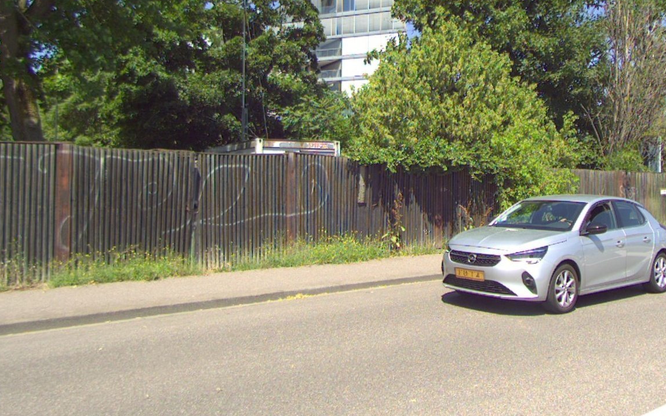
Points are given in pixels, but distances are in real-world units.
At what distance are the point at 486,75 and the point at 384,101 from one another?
380 cm

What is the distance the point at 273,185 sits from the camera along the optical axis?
10.9m

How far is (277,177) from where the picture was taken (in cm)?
1098

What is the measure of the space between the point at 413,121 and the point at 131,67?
16210 mm

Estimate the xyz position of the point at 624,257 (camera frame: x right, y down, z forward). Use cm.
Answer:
(412, 68, 791)

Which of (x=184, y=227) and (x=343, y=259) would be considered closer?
(x=184, y=227)

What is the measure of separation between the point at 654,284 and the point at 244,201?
7001mm

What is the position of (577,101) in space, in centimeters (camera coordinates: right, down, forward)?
(907, -381, 2062)

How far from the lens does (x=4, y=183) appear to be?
855 centimetres

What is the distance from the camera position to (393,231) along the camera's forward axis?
497 inches

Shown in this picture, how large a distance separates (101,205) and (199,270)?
1.83 m

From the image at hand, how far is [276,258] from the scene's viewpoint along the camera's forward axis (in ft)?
34.7

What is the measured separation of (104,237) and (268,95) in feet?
65.3

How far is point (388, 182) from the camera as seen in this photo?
12.5 metres

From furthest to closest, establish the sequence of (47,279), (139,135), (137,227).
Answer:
(139,135), (137,227), (47,279)

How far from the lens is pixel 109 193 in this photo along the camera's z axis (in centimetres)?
926

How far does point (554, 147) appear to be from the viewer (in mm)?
17499

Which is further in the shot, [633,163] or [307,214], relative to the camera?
[633,163]

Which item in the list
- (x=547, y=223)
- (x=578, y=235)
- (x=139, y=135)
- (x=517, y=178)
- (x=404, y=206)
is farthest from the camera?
(x=139, y=135)

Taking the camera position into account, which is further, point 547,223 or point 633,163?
point 633,163

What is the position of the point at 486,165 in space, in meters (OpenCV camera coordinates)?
(3.81, -1.02, 14.00)

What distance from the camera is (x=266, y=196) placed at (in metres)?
10.8

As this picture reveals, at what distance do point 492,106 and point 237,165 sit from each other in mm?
9067
